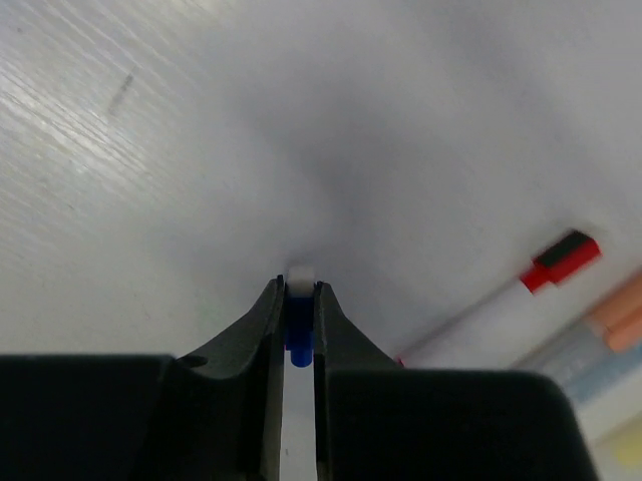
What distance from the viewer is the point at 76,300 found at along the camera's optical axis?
15.1cm

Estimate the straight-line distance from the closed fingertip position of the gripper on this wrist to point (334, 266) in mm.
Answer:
19

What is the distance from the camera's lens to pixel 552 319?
0.192m

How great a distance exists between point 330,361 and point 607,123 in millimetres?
151

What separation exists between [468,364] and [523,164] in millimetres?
101

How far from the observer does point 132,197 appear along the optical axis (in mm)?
137

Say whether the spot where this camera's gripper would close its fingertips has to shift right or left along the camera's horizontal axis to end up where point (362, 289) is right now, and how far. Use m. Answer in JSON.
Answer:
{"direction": "right", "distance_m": 0.024}

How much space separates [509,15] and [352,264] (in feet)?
0.339

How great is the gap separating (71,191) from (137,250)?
29 mm

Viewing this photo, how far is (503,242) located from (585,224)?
1.52 inches

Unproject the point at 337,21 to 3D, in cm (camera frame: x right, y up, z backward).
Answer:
(0.6, 7.0, -12.3)

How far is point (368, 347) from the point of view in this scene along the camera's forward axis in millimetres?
87

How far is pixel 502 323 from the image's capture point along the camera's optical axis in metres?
0.188

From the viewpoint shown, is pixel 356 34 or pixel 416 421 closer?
pixel 416 421

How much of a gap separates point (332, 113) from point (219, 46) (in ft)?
0.137

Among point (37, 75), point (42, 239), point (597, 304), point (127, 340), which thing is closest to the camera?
point (37, 75)

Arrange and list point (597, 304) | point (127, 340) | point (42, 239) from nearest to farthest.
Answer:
point (42, 239)
point (127, 340)
point (597, 304)

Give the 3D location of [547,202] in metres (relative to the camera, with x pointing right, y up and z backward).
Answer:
(0.095, 0.017, -0.163)

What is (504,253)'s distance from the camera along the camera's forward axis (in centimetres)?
17.1

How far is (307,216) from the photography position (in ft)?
0.492

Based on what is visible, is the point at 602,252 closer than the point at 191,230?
No

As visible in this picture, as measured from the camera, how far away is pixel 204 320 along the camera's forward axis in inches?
6.41

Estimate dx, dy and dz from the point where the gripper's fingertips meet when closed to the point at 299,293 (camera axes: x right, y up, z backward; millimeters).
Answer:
(-1, 0, 8)

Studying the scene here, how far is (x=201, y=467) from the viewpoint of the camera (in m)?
0.053

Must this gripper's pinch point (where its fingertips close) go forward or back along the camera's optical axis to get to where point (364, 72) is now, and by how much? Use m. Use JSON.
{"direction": "back", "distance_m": 0.019}

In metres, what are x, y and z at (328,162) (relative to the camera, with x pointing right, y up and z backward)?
(0.003, 0.029, -0.142)

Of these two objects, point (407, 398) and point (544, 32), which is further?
point (544, 32)
